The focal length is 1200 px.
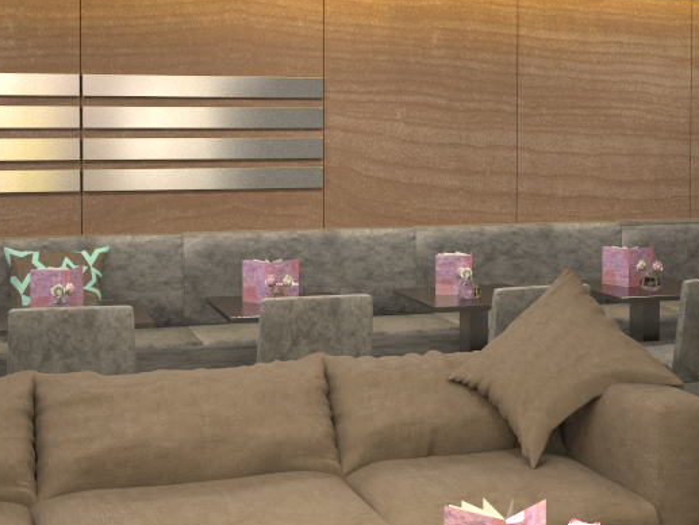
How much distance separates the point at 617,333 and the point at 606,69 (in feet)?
9.12

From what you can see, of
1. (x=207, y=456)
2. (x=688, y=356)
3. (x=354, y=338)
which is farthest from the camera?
(x=688, y=356)

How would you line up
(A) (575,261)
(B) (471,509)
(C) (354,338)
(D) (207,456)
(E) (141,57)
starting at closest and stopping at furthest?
(B) (471,509) < (D) (207,456) < (C) (354,338) < (E) (141,57) < (A) (575,261)

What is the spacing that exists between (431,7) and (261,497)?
3088mm

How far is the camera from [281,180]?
5385mm

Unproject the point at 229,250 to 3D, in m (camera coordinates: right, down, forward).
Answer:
(-0.52, -0.05, 5.19)

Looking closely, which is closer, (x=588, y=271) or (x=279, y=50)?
(x=279, y=50)

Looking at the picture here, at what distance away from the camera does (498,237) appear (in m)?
5.55

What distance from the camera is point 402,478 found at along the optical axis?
125 inches

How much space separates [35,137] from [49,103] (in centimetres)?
15

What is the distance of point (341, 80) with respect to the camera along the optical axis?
17.8 feet

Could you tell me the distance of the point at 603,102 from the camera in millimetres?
5822

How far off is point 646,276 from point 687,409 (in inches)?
72.4

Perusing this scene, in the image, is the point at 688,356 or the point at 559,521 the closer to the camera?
the point at 559,521

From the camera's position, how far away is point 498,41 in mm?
5624

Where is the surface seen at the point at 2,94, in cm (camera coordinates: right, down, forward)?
(-145, -70, 500)

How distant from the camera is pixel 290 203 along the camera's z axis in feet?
17.8

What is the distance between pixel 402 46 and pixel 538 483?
284cm

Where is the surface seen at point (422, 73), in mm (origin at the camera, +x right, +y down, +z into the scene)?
(342, -882, 5537)

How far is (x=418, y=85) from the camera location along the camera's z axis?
5535mm

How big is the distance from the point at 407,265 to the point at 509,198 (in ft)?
2.20

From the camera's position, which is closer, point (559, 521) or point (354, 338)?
point (559, 521)

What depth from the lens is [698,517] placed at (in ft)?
10.1
